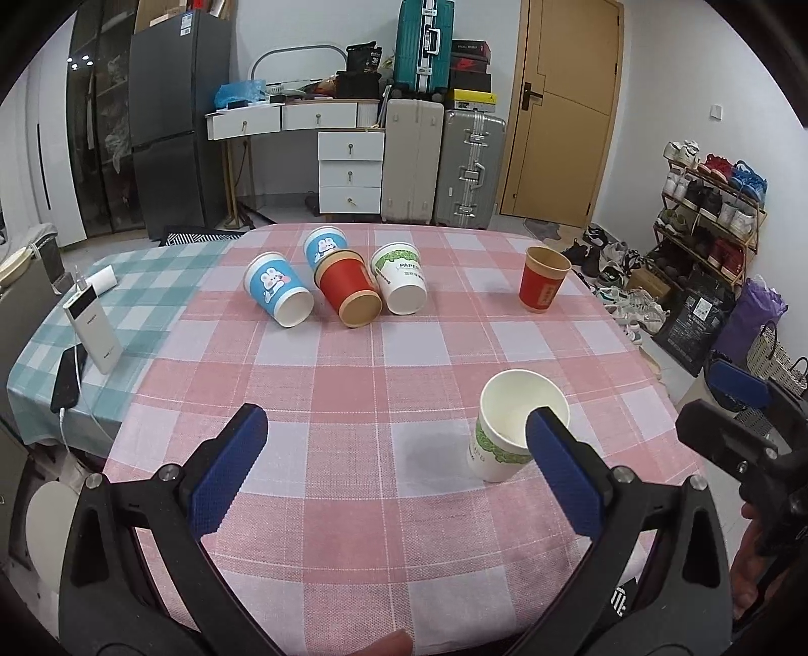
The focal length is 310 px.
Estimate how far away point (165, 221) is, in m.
1.53
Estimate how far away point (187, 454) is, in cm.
22.4
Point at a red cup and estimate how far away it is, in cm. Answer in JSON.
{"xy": [544, 284], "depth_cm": 41.3}
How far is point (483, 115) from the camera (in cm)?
140.0
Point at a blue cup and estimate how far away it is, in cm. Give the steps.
Location: (278, 295)
Endpoints: (261, 307), (297, 272)
Size in pixels = √((297 − 261)² + (307 − 272)²) = 50 px
Real size ≈ 6.2 cm
Distance from the camera = focal length × real size / size in pixels = 310 × 6.2 / 50 = 38.4 cm
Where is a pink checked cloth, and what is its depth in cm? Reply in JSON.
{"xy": [354, 379], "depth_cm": 32.6}
